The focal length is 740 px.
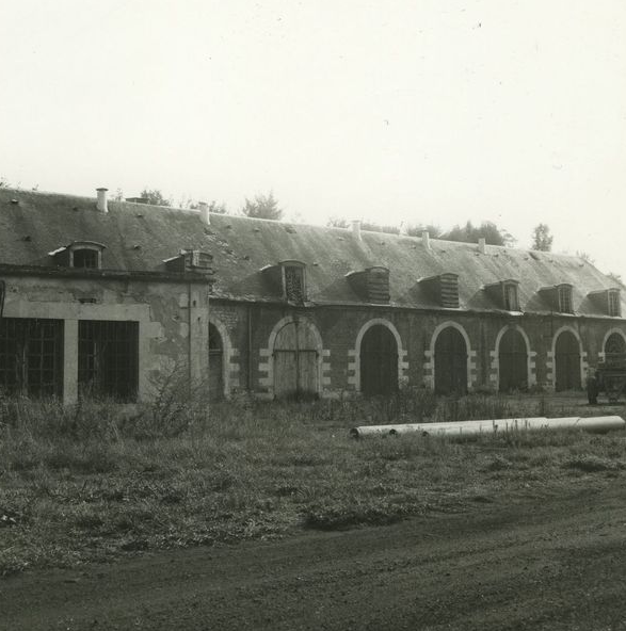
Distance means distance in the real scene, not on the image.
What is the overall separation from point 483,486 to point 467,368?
19698 mm

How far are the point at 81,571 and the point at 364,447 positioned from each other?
6709 millimetres

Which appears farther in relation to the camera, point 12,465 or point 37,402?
point 37,402

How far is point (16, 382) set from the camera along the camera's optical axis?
15.2m

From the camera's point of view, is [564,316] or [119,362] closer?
[119,362]

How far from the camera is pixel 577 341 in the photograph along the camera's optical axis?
102ft

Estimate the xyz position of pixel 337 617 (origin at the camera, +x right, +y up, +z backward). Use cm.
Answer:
(14, -167, -406)

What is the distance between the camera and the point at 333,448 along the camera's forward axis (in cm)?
1130

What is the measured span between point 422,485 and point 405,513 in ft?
4.99

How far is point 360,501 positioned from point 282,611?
119 inches

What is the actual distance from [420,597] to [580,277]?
32.8 meters

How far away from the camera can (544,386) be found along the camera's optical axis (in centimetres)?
2953

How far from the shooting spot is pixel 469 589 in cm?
451

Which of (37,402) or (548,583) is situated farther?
(37,402)

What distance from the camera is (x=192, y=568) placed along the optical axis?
198 inches

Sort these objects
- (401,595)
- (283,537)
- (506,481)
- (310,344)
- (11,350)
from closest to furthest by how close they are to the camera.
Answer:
1. (401,595)
2. (283,537)
3. (506,481)
4. (11,350)
5. (310,344)

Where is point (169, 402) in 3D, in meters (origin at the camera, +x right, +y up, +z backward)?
(-2.49, -1.50, -12.73)

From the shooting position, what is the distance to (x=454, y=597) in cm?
437

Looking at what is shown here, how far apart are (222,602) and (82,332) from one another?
12.8 m

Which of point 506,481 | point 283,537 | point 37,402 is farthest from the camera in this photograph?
point 37,402

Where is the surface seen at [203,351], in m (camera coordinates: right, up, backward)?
(-2.55, -0.83, -17.11)

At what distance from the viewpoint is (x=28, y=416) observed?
1213cm

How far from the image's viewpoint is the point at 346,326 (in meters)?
24.7
